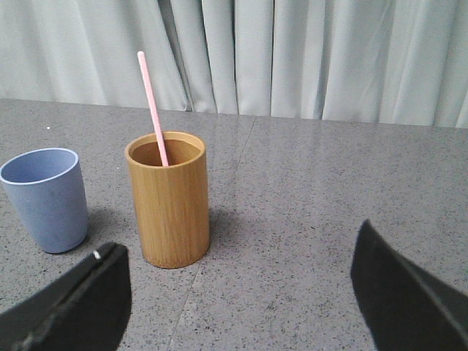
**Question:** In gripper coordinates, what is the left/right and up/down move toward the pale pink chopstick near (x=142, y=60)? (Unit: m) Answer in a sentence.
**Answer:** To center the pale pink chopstick near (x=142, y=60) on the tool axis, the gripper moves 0.100 meters to the left and 0.042 meters up.

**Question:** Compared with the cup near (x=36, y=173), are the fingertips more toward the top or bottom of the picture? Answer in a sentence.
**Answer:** The fingertips are closer to the bottom edge than the cup near (x=36, y=173).

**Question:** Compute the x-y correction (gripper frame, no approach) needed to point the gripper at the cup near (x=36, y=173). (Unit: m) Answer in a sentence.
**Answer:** To center the cup near (x=36, y=173) on the tool axis, the gripper moves 0.229 meters to the left and 0.083 meters down.

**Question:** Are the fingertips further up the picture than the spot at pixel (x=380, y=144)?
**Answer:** No.

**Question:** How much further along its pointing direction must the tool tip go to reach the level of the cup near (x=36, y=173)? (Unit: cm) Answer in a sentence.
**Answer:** For the fingertips to be even with the cup near (x=36, y=173), the arm must advance 28.9 centimeters.

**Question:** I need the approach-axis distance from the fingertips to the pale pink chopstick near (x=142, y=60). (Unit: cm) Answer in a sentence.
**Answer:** In the pointing direction, the distance still to close between the jaws and the pale pink chopstick near (x=142, y=60) is 29.9 centimeters.

